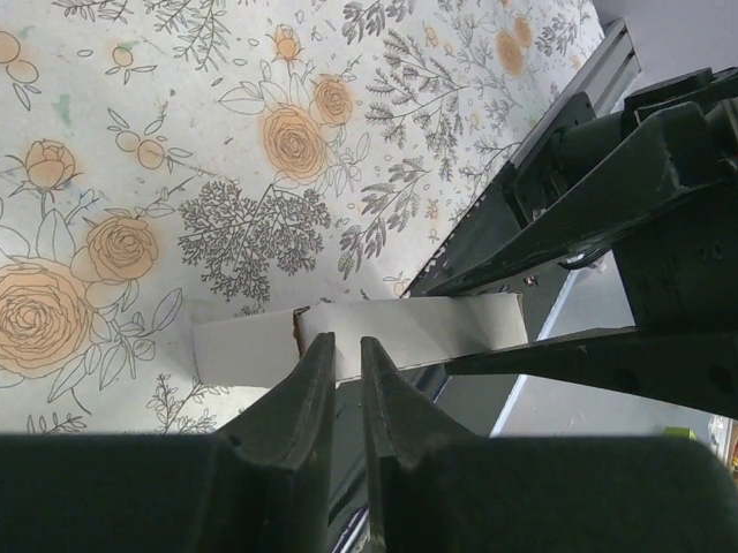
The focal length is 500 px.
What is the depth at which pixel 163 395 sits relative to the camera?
20.1 centimetres

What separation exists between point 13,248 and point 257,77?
14.0 centimetres

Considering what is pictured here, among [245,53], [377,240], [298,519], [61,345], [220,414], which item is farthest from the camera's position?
[377,240]

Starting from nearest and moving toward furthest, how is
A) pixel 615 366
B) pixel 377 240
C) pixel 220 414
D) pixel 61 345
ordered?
1. pixel 615 366
2. pixel 61 345
3. pixel 220 414
4. pixel 377 240

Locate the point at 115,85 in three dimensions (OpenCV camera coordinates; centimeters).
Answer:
(-10.5, -7.9, 20.3)

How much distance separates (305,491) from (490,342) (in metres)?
0.158

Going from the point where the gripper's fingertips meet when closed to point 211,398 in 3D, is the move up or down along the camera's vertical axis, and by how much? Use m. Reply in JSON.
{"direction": "down", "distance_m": 0.033}

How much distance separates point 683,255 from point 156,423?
0.196 metres

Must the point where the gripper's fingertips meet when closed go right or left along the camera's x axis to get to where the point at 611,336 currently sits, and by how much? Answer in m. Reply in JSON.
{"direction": "right", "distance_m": 0.080}

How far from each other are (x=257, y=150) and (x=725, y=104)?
190 millimetres

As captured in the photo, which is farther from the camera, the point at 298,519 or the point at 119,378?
the point at 119,378

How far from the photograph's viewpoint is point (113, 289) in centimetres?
19.3

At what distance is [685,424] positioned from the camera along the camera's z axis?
611 millimetres

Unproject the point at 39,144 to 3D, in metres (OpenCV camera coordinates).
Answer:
(-0.123, -0.049, 0.181)

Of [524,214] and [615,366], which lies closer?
[615,366]

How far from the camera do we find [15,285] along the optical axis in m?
0.171

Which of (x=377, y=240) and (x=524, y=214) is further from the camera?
(x=524, y=214)

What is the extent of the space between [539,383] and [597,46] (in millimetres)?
410

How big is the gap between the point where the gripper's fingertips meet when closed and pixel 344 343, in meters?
0.013

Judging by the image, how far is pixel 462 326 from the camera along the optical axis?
0.677ft

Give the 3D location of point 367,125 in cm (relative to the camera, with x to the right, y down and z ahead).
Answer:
(-0.1, -9.2, 30.1)

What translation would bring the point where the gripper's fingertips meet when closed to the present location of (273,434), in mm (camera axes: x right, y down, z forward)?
(-9, 4, -73)

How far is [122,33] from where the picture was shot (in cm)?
20.8

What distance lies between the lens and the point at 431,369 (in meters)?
0.309

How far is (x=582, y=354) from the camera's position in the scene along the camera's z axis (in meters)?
0.160

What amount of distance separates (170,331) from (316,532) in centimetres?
13.6

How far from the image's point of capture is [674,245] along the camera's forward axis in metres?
0.147
